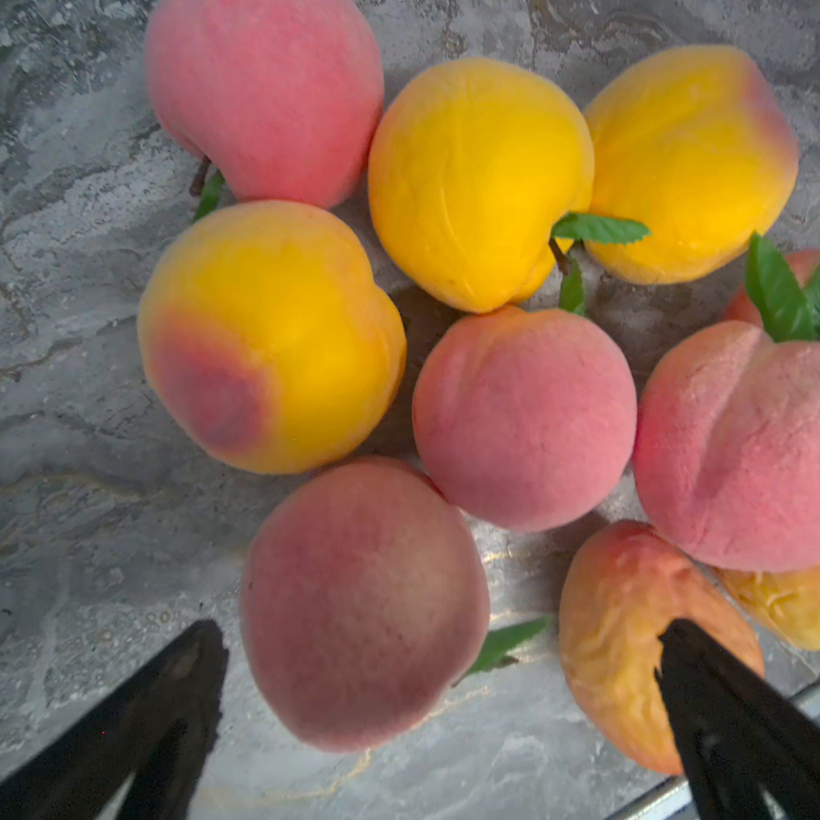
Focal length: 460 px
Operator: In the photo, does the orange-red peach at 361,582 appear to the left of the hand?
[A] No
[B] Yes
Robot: [B] Yes
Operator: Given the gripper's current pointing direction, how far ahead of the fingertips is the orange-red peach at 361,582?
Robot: 21 millimeters
